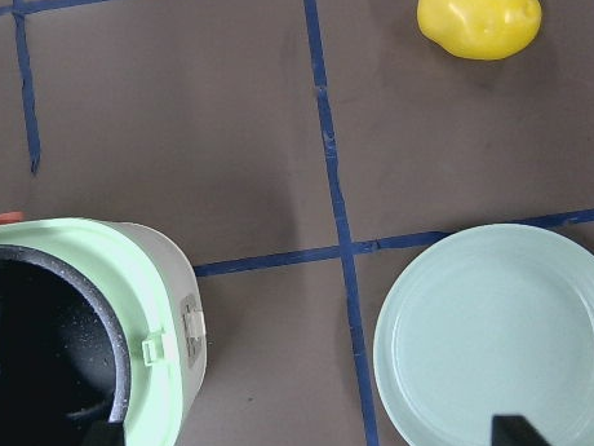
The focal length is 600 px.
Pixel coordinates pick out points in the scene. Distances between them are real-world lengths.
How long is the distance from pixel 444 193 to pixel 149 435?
299 millimetres

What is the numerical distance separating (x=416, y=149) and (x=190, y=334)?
237 millimetres

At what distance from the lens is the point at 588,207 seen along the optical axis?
495 millimetres

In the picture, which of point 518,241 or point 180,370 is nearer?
point 180,370

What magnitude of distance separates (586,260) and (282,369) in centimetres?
25.2

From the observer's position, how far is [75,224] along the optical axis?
0.321m

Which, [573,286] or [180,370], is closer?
[180,370]

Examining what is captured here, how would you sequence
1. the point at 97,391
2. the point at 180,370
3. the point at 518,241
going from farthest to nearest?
the point at 518,241
the point at 97,391
the point at 180,370

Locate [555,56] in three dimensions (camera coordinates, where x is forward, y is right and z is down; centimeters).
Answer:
(49.4, 20.8, -13.4)

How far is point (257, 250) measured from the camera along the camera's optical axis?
49.3cm

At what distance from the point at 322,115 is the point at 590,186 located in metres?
0.222

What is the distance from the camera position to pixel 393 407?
476 millimetres

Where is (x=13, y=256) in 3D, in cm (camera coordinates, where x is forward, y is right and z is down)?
(30.4, -14.7, 1.8)

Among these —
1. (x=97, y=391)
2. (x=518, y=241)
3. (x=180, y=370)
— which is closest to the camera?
(x=180, y=370)

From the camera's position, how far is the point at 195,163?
1.615 feet

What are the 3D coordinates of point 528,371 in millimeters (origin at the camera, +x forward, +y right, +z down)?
(486, 182, 117)

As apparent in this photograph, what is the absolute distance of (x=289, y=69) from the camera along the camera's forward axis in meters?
0.493

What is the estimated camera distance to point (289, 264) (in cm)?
49.3

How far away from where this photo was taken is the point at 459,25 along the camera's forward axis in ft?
1.487

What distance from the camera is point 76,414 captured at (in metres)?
0.415

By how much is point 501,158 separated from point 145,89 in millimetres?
297

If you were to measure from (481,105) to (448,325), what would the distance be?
17.8cm
